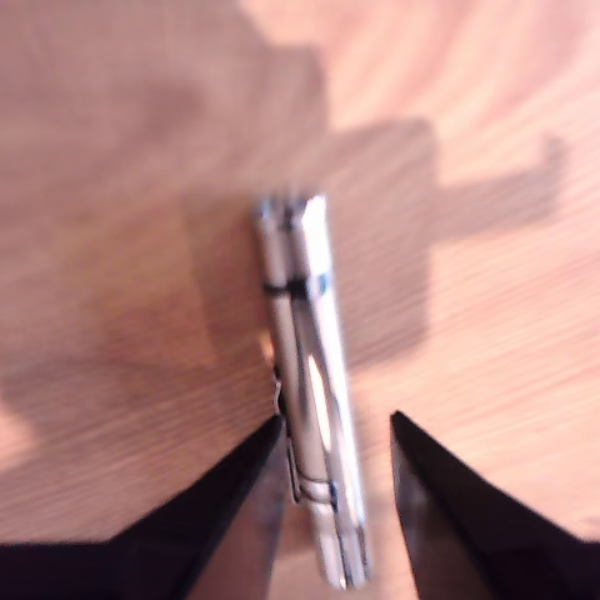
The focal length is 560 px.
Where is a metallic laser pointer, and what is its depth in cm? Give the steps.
Location: (313, 396)
Edges: (276, 397), (348, 388)
Size in pixels = √((348 − 276)² + (397 − 388)²) = 73 px
Physical size ≈ 2.1 cm
Depth = focal length × physical size / size in pixels = 560 × 2.1 / 73 = 16.1 cm
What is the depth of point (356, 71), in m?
0.138
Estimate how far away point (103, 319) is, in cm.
14.6
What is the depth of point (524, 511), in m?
0.087
